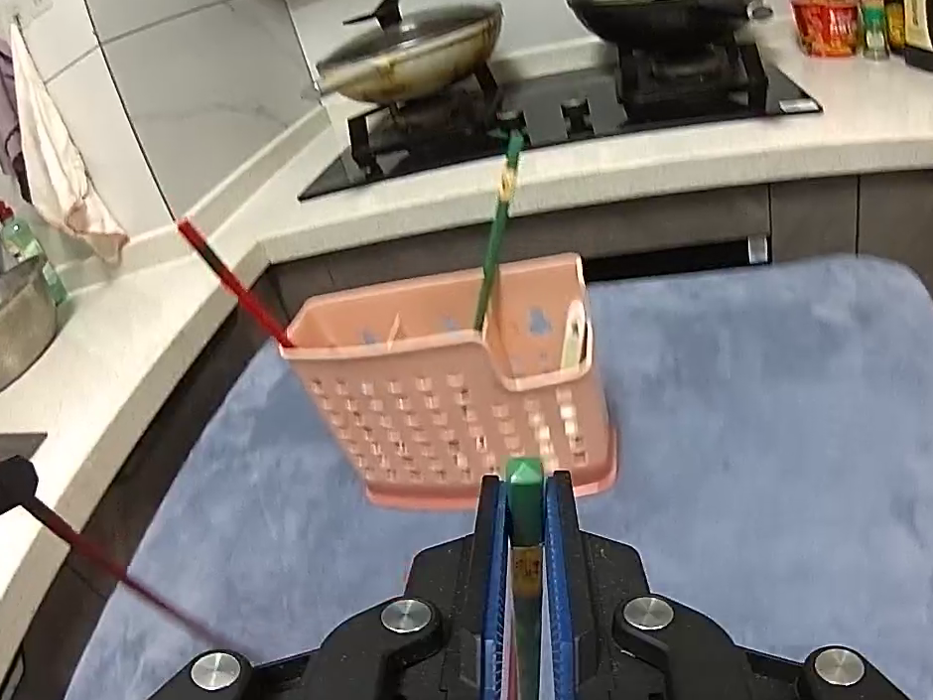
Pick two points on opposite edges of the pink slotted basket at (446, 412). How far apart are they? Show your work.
Real size ≈ 16.2 cm
Edge pixels: (429, 276), (467, 508)
Apparent size = √((467 - 429)² + (508 - 276)²) = 235 px
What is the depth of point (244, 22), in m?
0.967
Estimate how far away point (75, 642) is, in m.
0.416
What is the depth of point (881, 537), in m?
0.314
